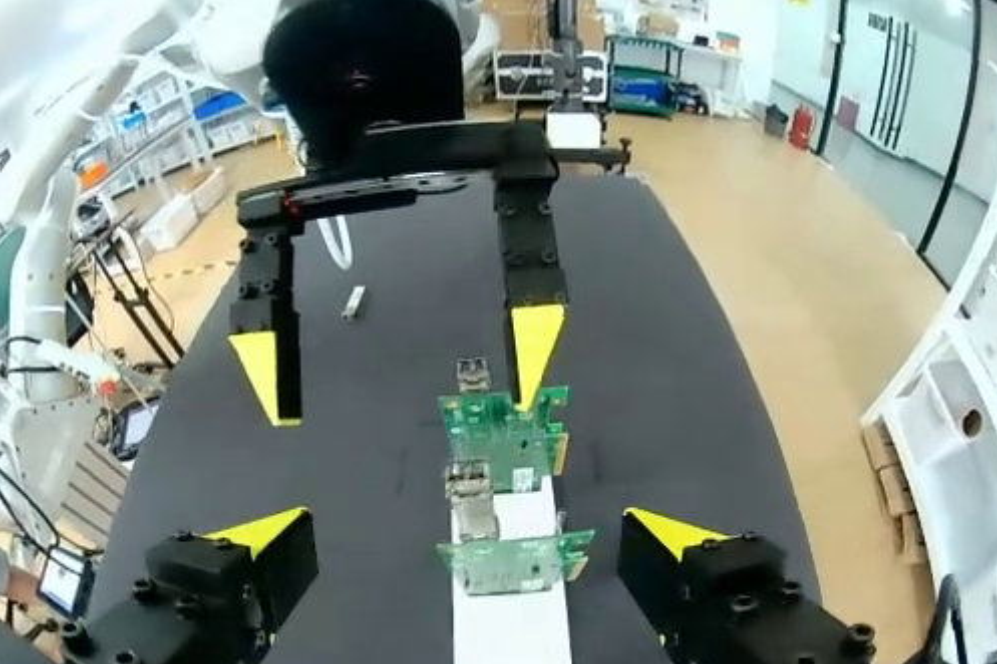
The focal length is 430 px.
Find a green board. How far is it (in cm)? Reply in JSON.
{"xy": [520, 442], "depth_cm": 24.2}
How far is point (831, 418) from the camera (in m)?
1.107
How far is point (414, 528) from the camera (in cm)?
31.0
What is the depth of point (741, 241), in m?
1.751
